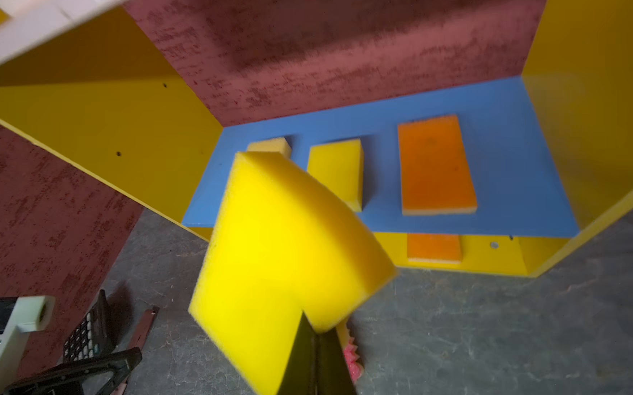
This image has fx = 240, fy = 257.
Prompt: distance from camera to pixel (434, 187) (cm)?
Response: 25.8 centimetres.

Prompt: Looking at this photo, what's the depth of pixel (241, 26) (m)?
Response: 0.422 metres.

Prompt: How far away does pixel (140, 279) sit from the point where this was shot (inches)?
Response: 22.3 inches.

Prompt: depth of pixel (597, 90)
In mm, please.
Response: 187 millimetres.

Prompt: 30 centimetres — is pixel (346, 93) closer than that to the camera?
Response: No.

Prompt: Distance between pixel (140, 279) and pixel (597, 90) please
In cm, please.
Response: 77.3 centimetres.

